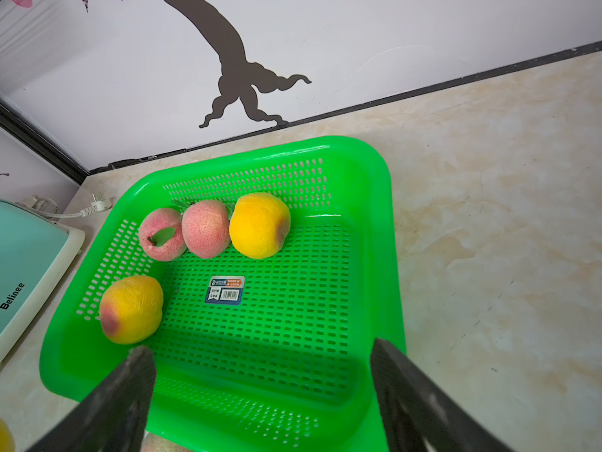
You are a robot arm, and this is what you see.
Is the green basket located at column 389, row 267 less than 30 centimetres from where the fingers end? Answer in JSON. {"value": true}
